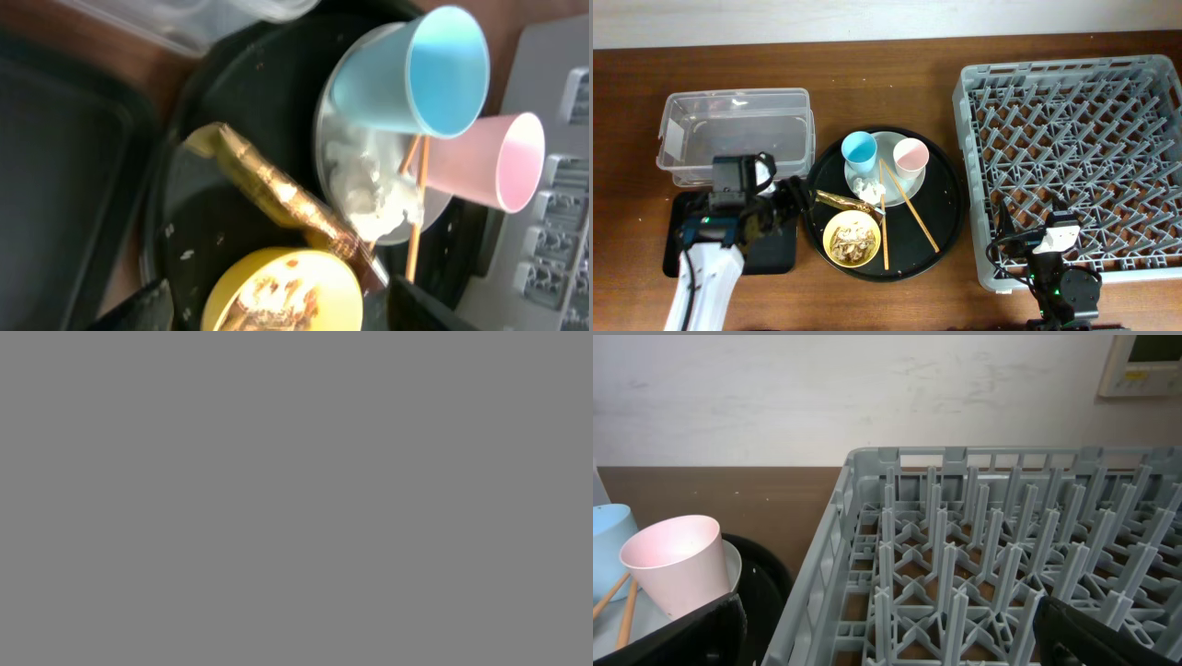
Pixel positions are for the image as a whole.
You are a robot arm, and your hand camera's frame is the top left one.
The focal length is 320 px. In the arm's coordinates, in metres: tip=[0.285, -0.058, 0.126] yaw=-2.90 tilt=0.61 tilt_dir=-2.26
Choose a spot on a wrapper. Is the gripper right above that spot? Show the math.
Wrapper: pixel (281, 194)
Spot straight below the gripper: (178, 211)
Error right in the picture ≈ 0.054 m
Error up in the picture ≈ 0.014 m
Picture right, in the arm's axes = (cos(yaw), sin(yaw)) = (cos(-2.90), sin(-2.90)) = (-0.971, -0.239)
Picture up, in the arm's axes = (-sin(yaw), cos(yaw)) = (0.239, -0.971)
Move = error right × picture right + error up × picture up = 0.054 × (-0.971, -0.239) + 0.014 × (0.239, -0.971) = (-0.049, -0.026) m
New position = tip + move = (0.285, -0.058) + (-0.049, -0.026) = (0.236, -0.084) m
Length of the move = √((-0.049)² + (-0.026)²) = 0.055 m
Lined up (within 0.02 m)? 0.055 ≥ 0.02, so no
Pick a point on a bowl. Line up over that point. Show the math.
Bowl: pixel (286, 299)
Spot straight below the gripper: (178, 211)
Error right in the picture ≈ 0.074 m
Error up in the picture ≈ -0.072 m
Picture right, in the arm's axes = (cos(yaw), sin(yaw)) = (cos(-2.90), sin(-2.90)) = (-0.971, -0.239)
Picture up, in the arm's axes = (-sin(yaw), cos(yaw)) = (0.239, -0.971)
Move = error right × picture right + error up × picture up = 0.074 × (-0.971, -0.239) + (-0.072) × (0.239, -0.971) = (-0.089, 0.052) m
New position = tip + move = (0.285, -0.058) + (-0.089, 0.052) = (0.196, -0.006) m
Length of the move = √((-0.089)² + 0.052²) = 0.103 m
Already lined up (within 0.02 m)? 0.103 ≥ 0.02, so no
